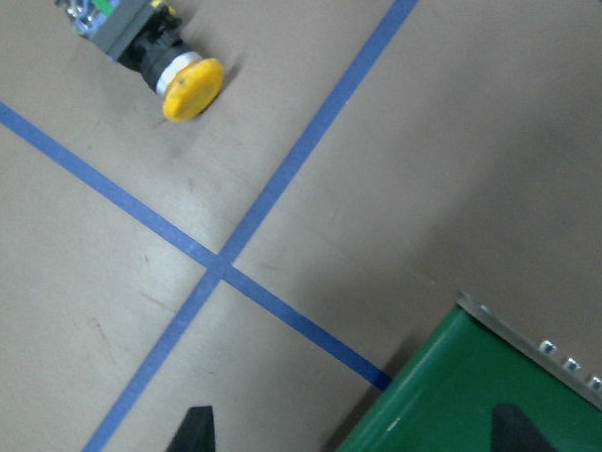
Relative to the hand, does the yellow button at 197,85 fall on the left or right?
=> left
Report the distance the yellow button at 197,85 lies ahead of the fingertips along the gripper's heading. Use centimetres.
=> 7.9cm
